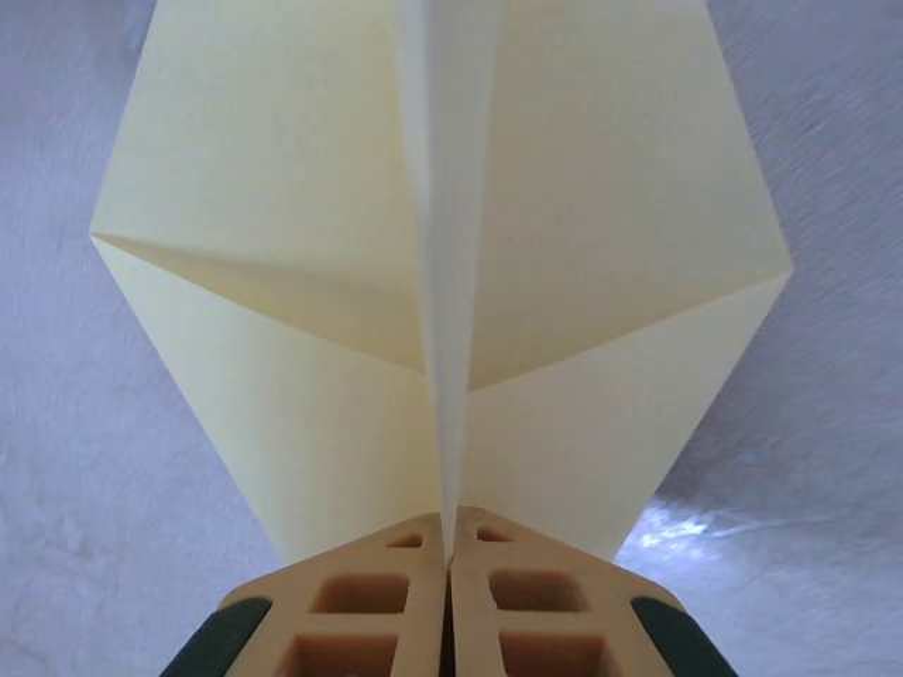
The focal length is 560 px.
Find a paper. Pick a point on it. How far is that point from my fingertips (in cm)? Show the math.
Where the fingertips would meet: pixel (452, 535), depth: about 9.4 cm
Paper: pixel (374, 330), depth: about 7.5 cm
Forward = object depth - fingertip depth = 7.5 - 9.4 = -1.9 cm
Right of the fingertips: about -1.1 cm
Down from the fingertips: about -3.4 cm
Total distance = sqrt(forward^2 + right^2 + down^2) = sqrt((-1.9)^2 + (-1.1)^2 + (-3.4)^2) = 4.0 cm
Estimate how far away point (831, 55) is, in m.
0.085
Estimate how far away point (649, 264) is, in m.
0.077
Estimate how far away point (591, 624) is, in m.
0.059
